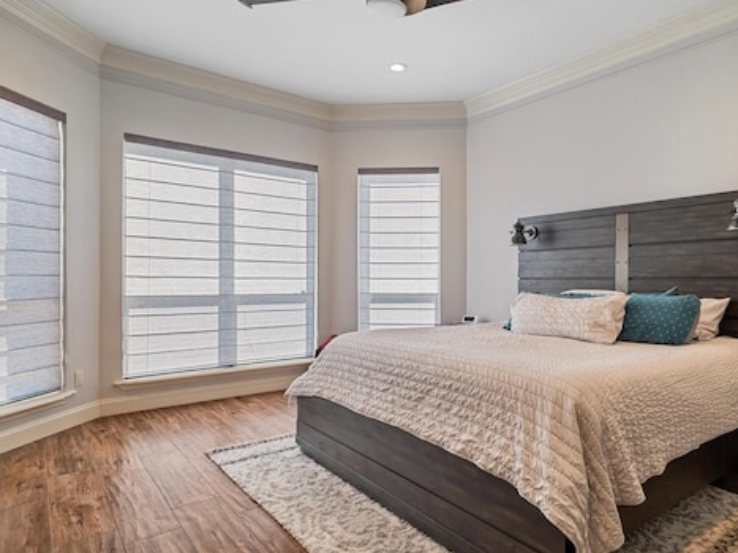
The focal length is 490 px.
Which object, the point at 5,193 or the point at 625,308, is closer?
the point at 625,308

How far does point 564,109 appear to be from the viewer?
3913mm

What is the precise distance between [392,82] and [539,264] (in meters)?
2.07

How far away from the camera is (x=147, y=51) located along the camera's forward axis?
4.02 meters

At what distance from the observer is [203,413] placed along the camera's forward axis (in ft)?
13.4

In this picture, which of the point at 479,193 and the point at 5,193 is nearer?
the point at 5,193

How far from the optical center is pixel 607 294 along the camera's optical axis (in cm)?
294

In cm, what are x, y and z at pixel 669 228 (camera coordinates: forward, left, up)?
(305, -201, 32)

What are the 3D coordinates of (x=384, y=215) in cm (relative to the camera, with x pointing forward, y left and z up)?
(501, -18, 62)

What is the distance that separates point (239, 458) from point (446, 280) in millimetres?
2638

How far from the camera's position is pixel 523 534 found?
5.10 ft

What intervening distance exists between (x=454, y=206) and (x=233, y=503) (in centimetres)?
338

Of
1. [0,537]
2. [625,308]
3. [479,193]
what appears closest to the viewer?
[0,537]

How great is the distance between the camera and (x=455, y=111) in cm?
481

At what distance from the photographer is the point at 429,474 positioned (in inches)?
78.6

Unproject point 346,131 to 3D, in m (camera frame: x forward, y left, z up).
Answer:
(5.07, 0.20, 1.48)

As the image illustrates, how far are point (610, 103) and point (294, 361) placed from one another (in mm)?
3605

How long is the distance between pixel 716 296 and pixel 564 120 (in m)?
1.88

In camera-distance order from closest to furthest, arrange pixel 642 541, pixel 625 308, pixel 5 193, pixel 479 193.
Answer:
pixel 642 541 < pixel 625 308 < pixel 5 193 < pixel 479 193

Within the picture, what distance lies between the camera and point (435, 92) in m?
4.56

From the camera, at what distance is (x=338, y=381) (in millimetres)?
2629

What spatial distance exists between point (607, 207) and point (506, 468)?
260cm

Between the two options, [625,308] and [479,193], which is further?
[479,193]
